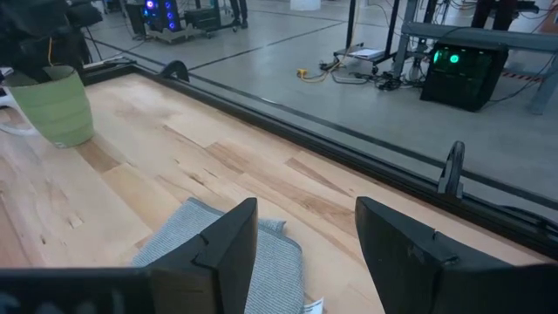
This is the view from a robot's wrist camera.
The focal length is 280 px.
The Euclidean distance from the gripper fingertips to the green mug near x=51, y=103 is 44.2 centimeters.
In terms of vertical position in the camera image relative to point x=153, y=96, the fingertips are further down.
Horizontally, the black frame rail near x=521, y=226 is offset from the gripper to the right.
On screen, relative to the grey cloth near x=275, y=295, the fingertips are higher.
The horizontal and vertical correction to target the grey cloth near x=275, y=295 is 1.4 centimeters left and 12.6 centimeters down.
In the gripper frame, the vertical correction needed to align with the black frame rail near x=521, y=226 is 10.1 centimeters down.
